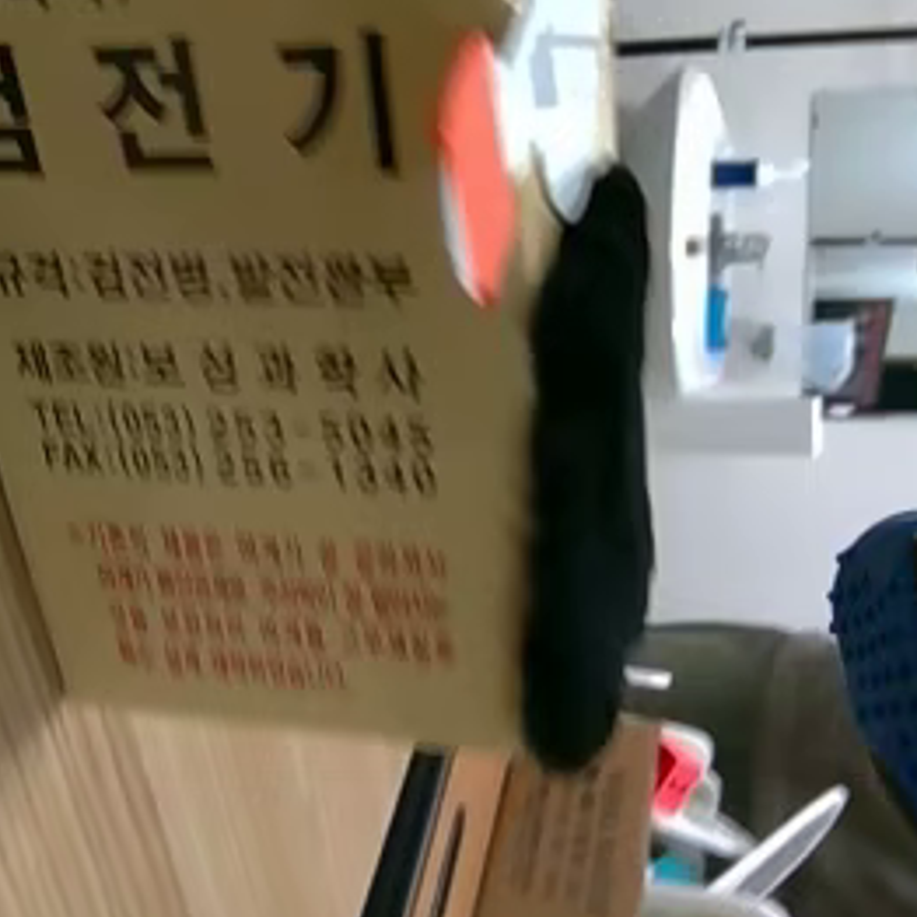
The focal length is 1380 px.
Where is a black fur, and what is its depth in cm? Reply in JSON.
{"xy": [586, 330], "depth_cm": 21.0}
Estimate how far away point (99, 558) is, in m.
0.256
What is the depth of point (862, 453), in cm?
245.7
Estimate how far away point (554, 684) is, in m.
0.233
